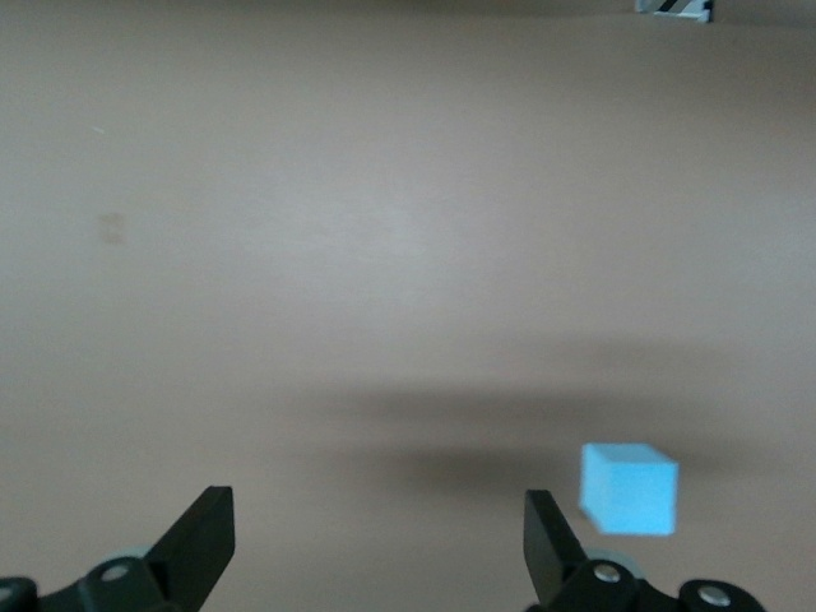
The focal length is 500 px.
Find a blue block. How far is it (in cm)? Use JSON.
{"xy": [627, 478], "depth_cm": 40.5}
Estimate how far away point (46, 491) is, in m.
0.47
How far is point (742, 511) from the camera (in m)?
0.47
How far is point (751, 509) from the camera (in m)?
0.47
